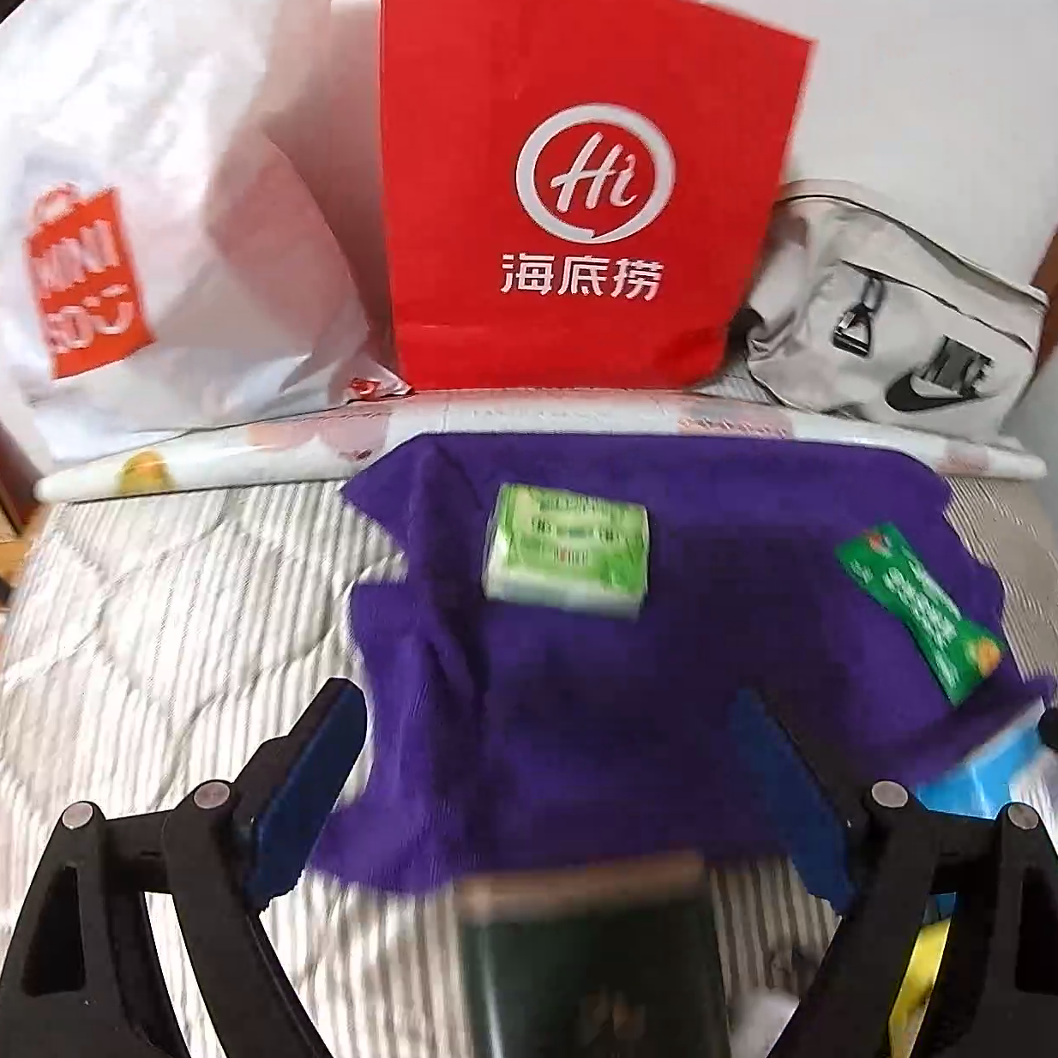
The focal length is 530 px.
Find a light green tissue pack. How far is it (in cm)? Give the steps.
Pixel: (568, 559)
Endpoints: (487, 538), (648, 563)
Size in the image = √((648 - 487)² + (563 - 538)²) = 163 px
True size ≈ 7.5 cm
Depth = focal length · true size / size in the image = 530 · 7.5 / 163 = 24.4 cm
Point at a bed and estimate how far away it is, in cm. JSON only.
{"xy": [155, 634], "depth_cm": 21.6}
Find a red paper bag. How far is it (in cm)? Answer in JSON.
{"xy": [576, 179], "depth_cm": 23.0}
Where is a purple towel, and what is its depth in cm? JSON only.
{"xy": [646, 678], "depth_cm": 23.2}
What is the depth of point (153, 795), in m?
0.170
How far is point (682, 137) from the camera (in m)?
0.212
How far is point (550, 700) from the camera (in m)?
0.220
